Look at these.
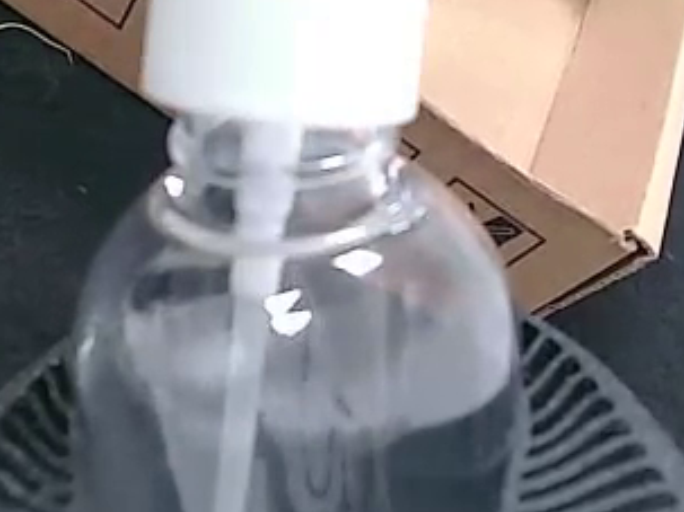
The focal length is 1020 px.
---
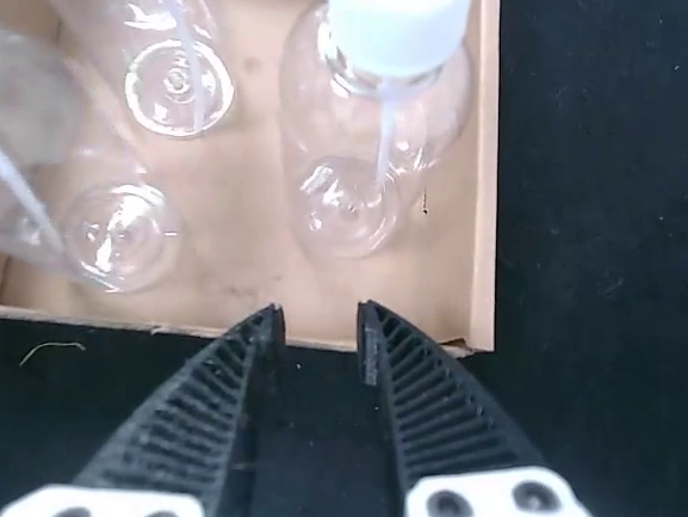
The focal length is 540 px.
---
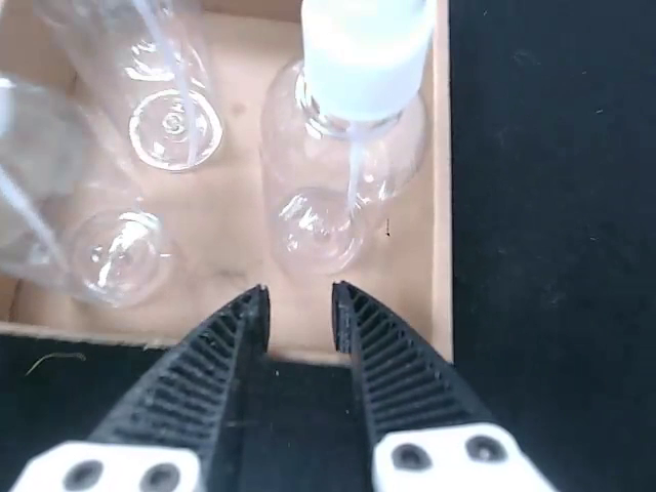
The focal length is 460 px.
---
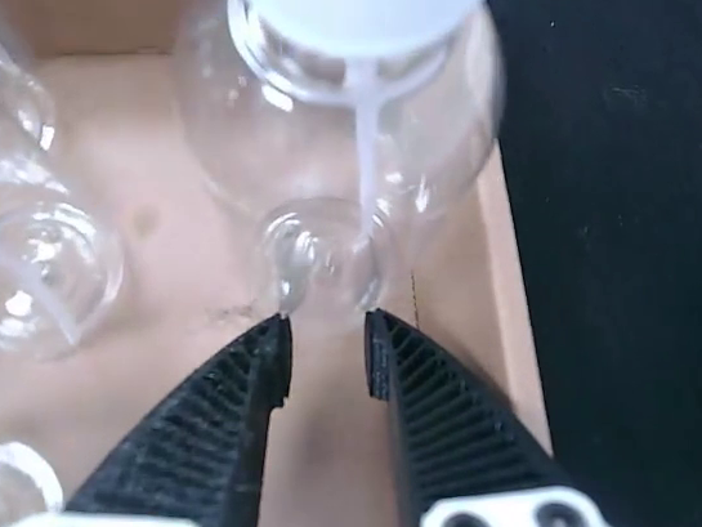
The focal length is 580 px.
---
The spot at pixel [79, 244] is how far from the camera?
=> Approx. 149 millimeters.
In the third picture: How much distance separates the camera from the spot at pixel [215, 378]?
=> Approx. 96 millimeters.
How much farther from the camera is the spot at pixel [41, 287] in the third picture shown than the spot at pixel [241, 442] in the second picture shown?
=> 80 millimeters.
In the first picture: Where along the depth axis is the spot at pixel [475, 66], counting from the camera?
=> Approx. 274 millimeters.
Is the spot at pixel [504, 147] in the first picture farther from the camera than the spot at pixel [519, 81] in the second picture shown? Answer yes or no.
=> Yes.
